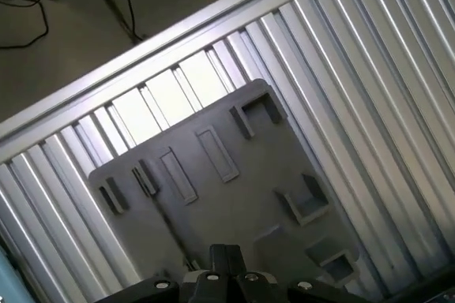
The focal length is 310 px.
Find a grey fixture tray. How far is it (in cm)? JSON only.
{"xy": [229, 175], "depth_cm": 30.8}
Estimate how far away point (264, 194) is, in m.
0.318
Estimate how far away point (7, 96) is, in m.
1.173
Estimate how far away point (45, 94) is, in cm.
117.0
